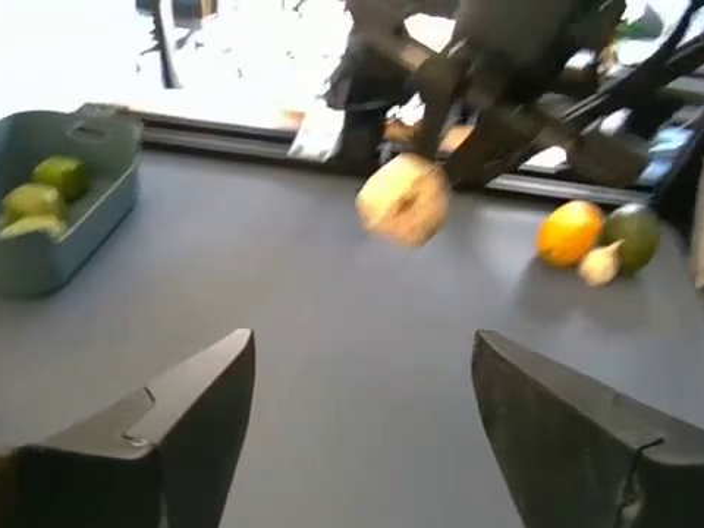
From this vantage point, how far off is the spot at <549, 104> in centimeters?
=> 25.6 centimeters.
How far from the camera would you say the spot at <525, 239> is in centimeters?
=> 50.7 centimeters.
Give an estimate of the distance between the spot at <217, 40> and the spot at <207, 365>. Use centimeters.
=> 277.7 centimeters.
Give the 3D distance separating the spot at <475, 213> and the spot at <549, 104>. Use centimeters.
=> 28.3 centimeters.
